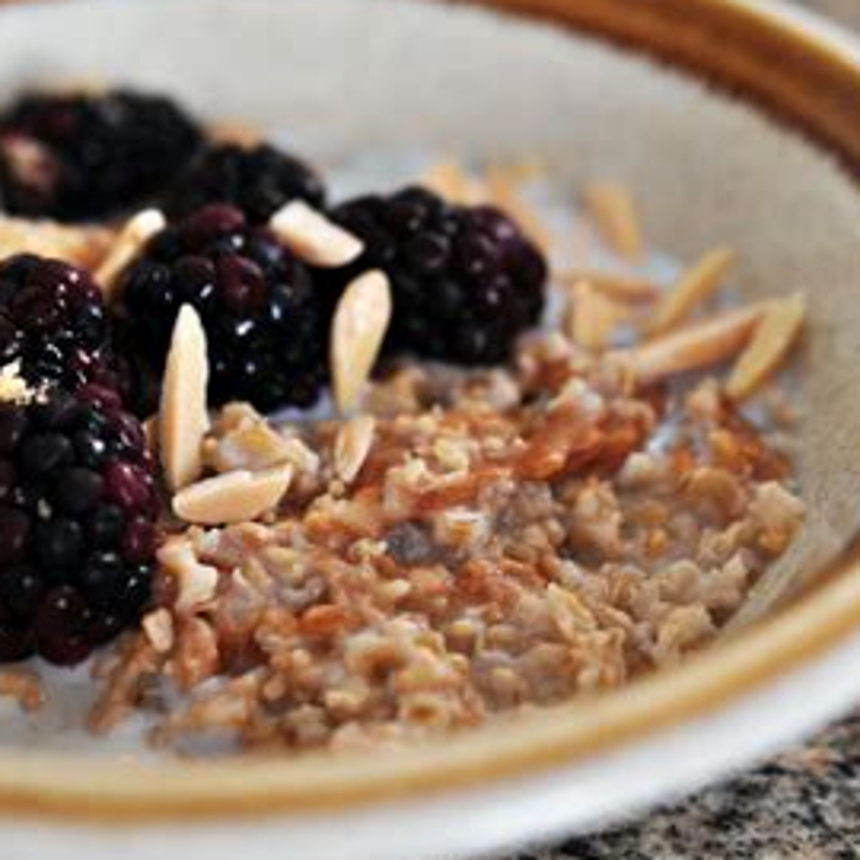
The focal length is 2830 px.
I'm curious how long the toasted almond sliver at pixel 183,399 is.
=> I make the toasted almond sliver at pixel 183,399 about 18 millimetres.
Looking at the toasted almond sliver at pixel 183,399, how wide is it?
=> Maybe 4 millimetres.
